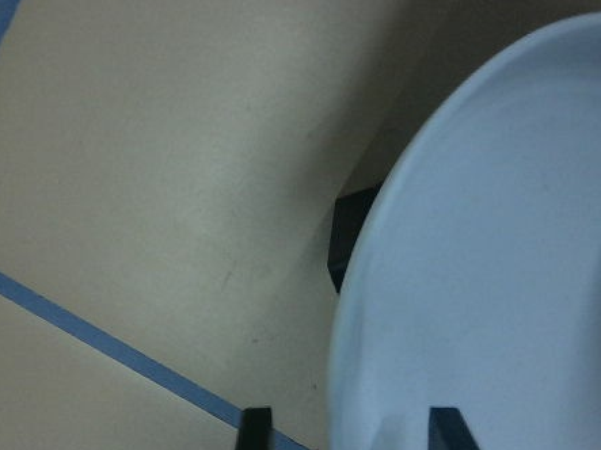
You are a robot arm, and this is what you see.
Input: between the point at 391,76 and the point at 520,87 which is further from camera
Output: My answer is the point at 391,76.
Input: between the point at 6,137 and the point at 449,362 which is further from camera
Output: My answer is the point at 6,137.
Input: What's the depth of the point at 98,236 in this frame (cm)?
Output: Roughly 26.7 cm from the viewpoint.
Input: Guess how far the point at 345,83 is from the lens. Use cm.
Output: It's roughly 24.1 cm from the lens.
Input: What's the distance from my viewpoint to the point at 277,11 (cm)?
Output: 23.5 cm from the camera.
